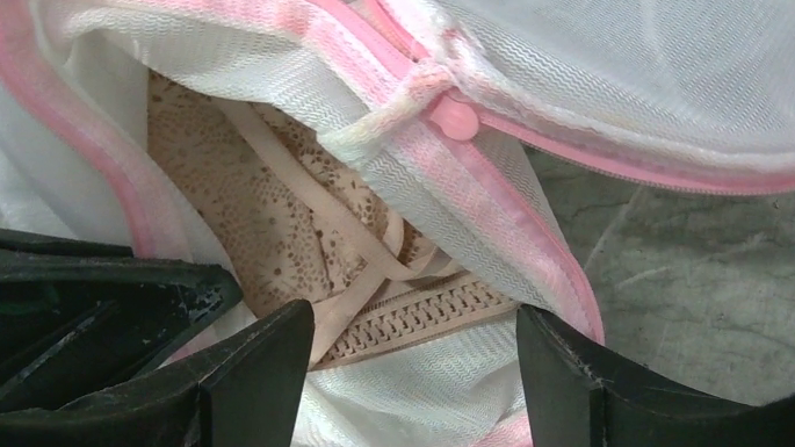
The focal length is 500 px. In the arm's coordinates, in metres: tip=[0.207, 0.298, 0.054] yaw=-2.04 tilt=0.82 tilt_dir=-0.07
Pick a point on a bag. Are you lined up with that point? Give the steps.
Bag: pixel (727, 87)
Where the gripper would land if it went straight down: (431, 304)
Error right in the picture ≈ 0.081 m
Error up in the picture ≈ 0.064 m
Picture right, in the arm's axes = (cos(yaw), sin(yaw)) = (cos(-2.04), sin(-2.04)) = (-0.452, -0.892)
Picture up, in the arm's axes = (-sin(yaw), cos(yaw)) = (0.892, -0.452)
Move = error right · picture right + error up · picture up = 0.081 · (-0.452, -0.892) + 0.064 · (0.892, -0.452) = (0.020, -0.101) m
Target = tip + move = (0.207, 0.298) + (0.020, -0.101) = (0.227, 0.197) m
Distance to move = √(0.020² + (-0.101)²) = 0.103 m
Lined up (within 0.02 m)? 0.103 ≥ 0.02, so no
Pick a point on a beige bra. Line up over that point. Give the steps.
Beige bra: pixel (320, 246)
Where the gripper would land if it went straight down: (431, 304)
Error right in the picture ≈ -0.041 m
Error up in the picture ≈ 0.016 m
Picture right, in the arm's axes = (cos(yaw), sin(yaw)) = (cos(-2.04), sin(-2.04)) = (-0.452, -0.892)
Picture up, in the arm's axes = (-sin(yaw), cos(yaw)) = (0.892, -0.452)
Move = error right · picture right + error up · picture up = -0.041 · (-0.452, -0.892) + 0.016 · (0.892, -0.452) = (0.033, 0.029) m
Target = tip + move = (0.207, 0.298) + (0.033, 0.029) = (0.240, 0.327) m
Distance to move = √(0.033² + 0.029²) = 0.044 m
Already lined up (within 0.02 m)? 0.044 ≥ 0.02, so no
